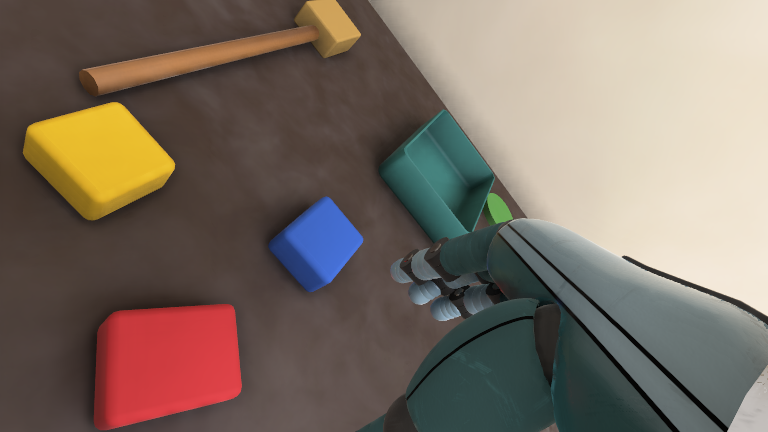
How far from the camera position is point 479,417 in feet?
0.241

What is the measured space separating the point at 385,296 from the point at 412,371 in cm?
6.8

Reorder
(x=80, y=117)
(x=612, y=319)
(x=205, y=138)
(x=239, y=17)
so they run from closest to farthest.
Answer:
(x=612, y=319) → (x=80, y=117) → (x=205, y=138) → (x=239, y=17)

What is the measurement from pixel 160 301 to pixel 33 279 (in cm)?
5.6

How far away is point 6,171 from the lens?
19.2 cm

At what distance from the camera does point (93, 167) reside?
193mm

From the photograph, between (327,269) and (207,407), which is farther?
(327,269)

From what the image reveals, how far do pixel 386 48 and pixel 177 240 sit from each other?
0.445 metres

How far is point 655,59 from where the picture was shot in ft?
1.677

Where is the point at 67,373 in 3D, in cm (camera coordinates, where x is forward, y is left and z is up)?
(17.6, 14.8, -7.4)

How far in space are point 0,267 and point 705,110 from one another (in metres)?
0.728

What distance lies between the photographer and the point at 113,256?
208 mm

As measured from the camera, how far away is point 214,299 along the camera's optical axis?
23.6 cm

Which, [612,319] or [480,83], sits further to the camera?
[480,83]

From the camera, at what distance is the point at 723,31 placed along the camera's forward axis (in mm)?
471

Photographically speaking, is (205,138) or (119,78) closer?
(119,78)

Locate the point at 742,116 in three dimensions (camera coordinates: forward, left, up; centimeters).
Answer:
(50.4, -48.0, 13.3)

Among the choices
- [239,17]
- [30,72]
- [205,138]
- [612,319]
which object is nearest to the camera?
[612,319]

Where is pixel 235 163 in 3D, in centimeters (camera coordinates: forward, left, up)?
(29.0, 11.5, 4.1)

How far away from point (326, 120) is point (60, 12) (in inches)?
8.38

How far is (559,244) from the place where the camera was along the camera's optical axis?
9.1 cm

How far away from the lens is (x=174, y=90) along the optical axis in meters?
0.281

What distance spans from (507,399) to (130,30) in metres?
0.340
